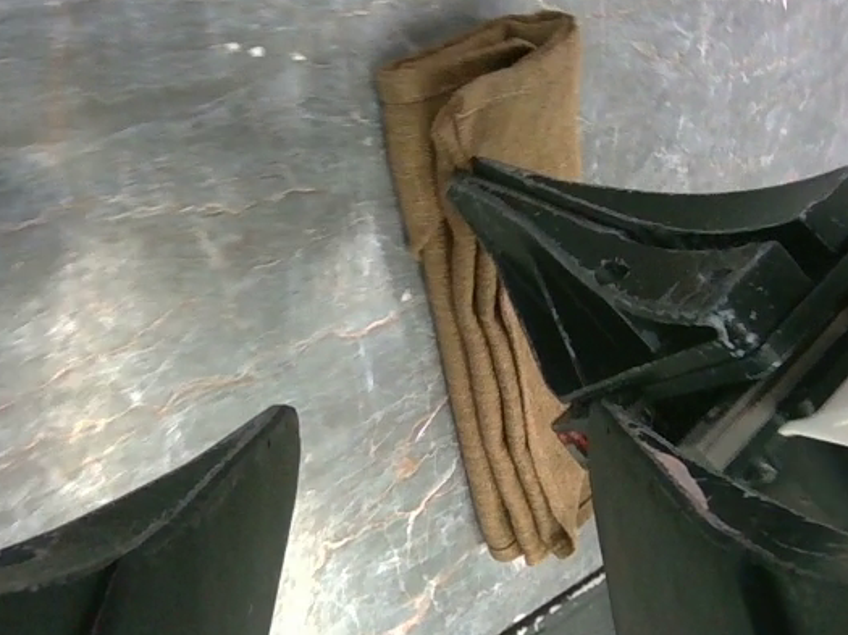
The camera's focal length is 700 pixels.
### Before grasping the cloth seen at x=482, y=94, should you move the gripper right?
Yep

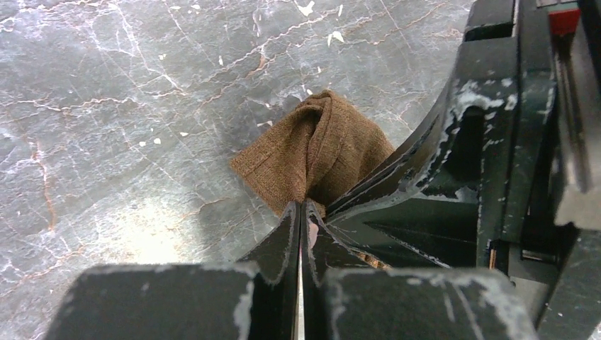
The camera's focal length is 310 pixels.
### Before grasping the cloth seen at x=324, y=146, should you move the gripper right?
Yep

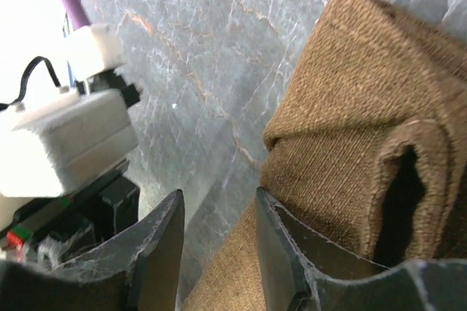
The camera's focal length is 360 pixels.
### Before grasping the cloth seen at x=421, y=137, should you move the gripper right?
Yep

